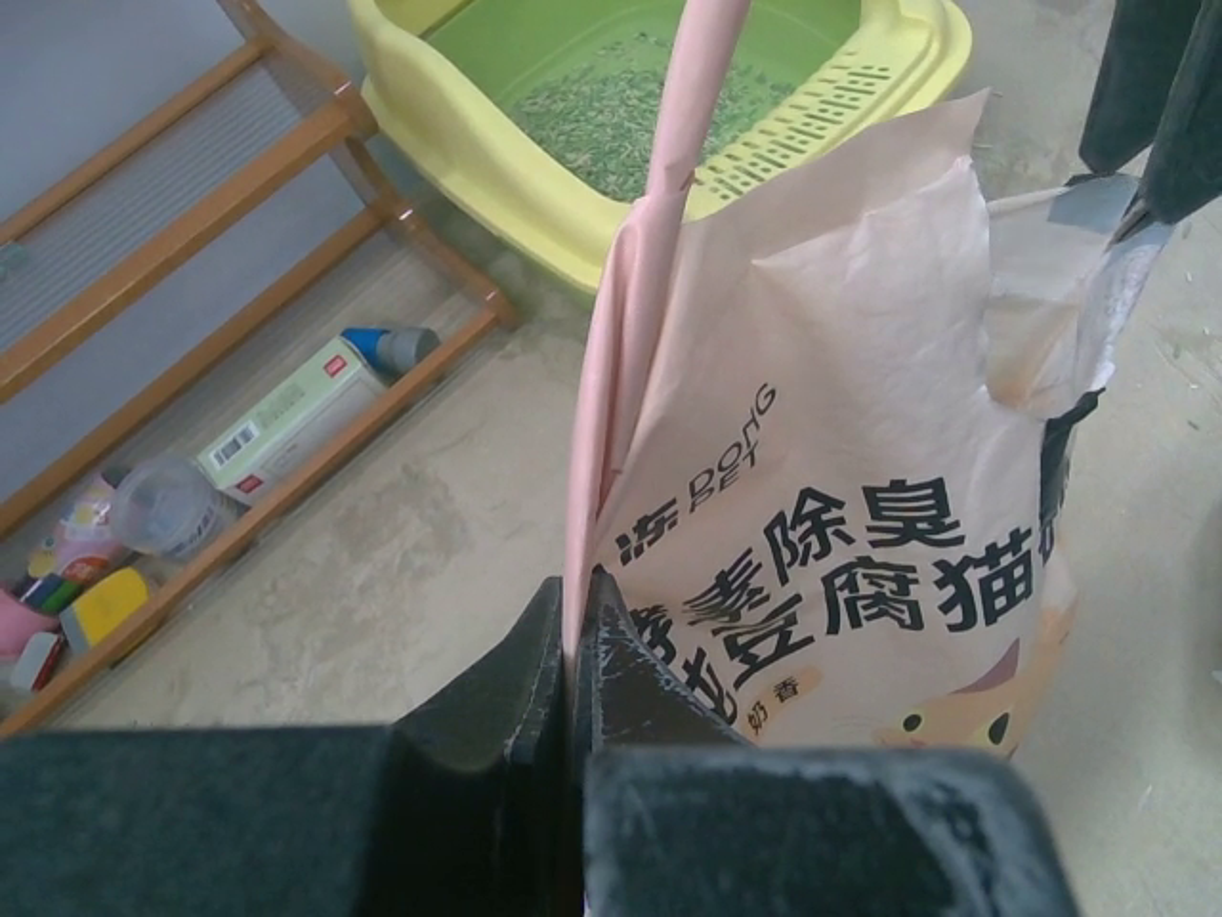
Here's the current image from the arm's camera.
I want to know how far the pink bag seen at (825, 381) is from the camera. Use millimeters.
about 155 millimeters
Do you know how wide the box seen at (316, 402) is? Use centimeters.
about 4.4 centimeters
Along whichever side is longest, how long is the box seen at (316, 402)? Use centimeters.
about 11.0 centimeters
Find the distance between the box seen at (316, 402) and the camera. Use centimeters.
about 44.0 centimeters
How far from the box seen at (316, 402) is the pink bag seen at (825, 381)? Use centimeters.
about 36.3 centimeters
